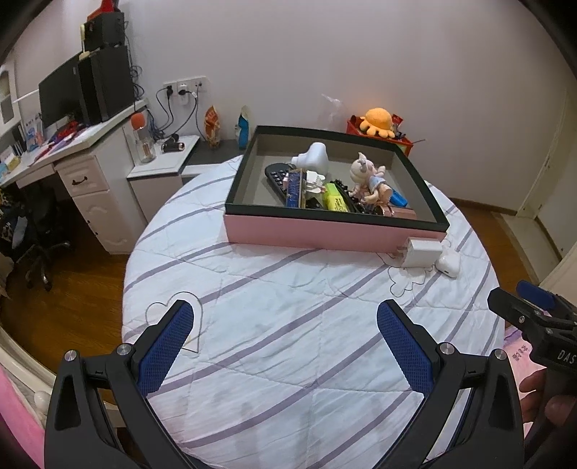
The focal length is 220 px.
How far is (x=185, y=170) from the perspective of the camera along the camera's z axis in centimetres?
93.9

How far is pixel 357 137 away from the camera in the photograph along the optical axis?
1.255ft

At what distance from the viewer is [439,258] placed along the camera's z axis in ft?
0.814

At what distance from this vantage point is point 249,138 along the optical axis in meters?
1.050

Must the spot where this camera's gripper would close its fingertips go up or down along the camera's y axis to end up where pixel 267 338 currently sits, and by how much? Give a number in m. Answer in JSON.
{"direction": "down", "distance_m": 0.059}

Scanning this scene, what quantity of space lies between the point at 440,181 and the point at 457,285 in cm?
162.1

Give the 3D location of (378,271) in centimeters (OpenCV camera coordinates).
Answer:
(11.5, 4.1, 24.9)

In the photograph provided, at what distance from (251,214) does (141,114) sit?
97.3 centimetres

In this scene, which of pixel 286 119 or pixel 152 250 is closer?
pixel 152 250

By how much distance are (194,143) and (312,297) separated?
1.121 metres

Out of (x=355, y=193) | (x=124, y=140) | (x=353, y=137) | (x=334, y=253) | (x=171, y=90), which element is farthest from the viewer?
(x=171, y=90)

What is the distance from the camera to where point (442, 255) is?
24.9 cm

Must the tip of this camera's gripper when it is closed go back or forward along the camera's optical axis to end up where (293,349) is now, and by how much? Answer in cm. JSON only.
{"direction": "forward", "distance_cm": 5.6}

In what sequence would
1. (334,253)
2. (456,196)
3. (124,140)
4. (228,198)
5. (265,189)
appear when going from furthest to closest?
(456,196)
(124,140)
(265,189)
(334,253)
(228,198)

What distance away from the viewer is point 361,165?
0.276 m

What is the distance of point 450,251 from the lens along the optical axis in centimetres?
25.1

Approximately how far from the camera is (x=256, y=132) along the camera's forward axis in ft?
1.216

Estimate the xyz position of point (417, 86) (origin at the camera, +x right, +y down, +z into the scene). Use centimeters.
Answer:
(77.5, -87.4, 88.4)

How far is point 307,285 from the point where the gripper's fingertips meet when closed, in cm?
10.8

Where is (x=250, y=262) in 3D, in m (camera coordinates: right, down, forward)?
(-0.037, 0.028, 0.250)

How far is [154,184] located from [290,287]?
976mm

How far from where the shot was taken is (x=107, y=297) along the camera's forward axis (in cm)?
89.4

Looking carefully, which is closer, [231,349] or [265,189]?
[231,349]

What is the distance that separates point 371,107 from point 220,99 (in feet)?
2.717

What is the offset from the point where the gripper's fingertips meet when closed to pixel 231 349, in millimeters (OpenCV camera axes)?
(-47, 68, 51)

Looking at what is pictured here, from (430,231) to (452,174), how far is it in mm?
1676

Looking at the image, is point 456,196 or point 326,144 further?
point 456,196
